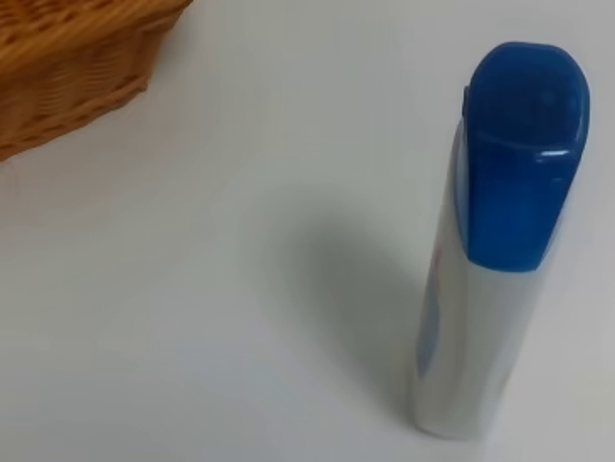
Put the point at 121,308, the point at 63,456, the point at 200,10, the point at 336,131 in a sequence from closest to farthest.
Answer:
the point at 63,456 < the point at 121,308 < the point at 336,131 < the point at 200,10

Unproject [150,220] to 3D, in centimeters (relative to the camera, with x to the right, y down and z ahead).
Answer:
(-6.8, -0.4, 43.3)

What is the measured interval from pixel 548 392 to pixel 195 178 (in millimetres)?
173

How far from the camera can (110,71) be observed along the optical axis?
17.26 inches

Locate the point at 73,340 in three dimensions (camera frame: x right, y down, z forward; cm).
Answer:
(-9.3, 4.3, 39.8)

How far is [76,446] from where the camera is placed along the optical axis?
0.371 m

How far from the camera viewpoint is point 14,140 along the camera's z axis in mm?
446

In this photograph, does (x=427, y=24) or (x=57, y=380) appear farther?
(x=427, y=24)

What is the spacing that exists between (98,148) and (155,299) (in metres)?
0.089

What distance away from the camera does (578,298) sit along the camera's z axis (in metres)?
0.408

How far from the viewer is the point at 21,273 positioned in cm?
41.7

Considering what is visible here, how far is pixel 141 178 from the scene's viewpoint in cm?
44.7

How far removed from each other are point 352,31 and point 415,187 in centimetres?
10.3

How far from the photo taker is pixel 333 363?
391 millimetres

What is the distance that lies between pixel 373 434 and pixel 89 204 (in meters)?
0.161

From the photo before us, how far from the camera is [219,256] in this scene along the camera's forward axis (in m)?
0.421

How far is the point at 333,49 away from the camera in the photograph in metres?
0.495

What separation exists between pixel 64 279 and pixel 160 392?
68 millimetres

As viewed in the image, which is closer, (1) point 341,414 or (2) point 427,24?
(1) point 341,414

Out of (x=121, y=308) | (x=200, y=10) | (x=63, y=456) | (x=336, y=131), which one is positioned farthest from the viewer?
(x=200, y=10)

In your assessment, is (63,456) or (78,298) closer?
(63,456)

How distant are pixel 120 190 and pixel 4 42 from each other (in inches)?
3.65

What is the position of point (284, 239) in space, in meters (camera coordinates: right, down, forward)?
(-0.010, 0.004, 0.426)
